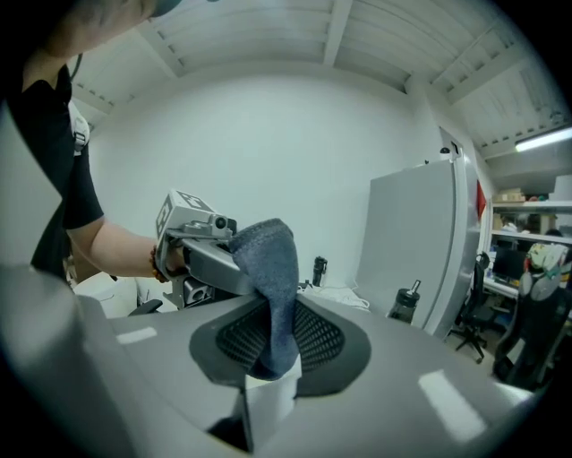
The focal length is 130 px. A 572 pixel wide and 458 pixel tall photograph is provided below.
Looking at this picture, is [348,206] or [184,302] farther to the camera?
[348,206]

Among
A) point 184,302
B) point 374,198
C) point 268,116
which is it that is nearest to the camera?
point 184,302

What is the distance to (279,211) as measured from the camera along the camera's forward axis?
34.90 inches

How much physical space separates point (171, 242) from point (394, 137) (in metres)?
1.479

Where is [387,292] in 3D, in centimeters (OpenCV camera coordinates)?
(50.9, 32.2, 55.3)

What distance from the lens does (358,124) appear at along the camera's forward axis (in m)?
0.825

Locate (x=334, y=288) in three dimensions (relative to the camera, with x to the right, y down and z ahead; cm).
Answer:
(32.9, 40.4, 85.3)

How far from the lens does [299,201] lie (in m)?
0.879

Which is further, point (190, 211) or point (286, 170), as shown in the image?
point (286, 170)

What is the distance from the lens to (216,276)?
0.363 ft

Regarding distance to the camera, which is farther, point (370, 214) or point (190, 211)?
point (370, 214)

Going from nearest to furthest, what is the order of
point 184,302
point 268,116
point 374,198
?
1. point 184,302
2. point 374,198
3. point 268,116

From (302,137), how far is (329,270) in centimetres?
96.1

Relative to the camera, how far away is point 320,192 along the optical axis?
0.872 meters

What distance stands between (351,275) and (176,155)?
1.705 m

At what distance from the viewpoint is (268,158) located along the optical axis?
0.865 meters

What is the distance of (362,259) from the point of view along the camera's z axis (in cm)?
77.7

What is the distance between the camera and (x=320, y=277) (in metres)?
0.841

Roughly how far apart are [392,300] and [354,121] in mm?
1233

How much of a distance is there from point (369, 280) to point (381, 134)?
1113 mm

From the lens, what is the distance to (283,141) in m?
0.854

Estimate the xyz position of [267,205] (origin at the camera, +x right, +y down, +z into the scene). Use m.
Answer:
(-0.125, -0.155, 0.886)

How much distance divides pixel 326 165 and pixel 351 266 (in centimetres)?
73.6
